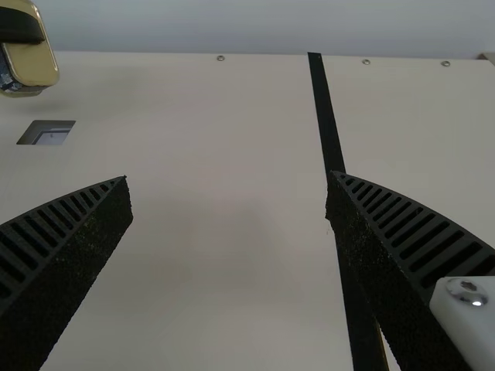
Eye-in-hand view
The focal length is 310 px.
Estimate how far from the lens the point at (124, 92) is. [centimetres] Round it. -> Roughly 47 cm.
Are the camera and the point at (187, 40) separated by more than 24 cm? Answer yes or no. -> yes
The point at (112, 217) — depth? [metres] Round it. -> 0.11 m, roughly.
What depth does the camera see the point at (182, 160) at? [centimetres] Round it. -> Close to 38 cm.
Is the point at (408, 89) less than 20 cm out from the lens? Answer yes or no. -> no
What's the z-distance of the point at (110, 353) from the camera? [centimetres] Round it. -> Close to 25 cm.
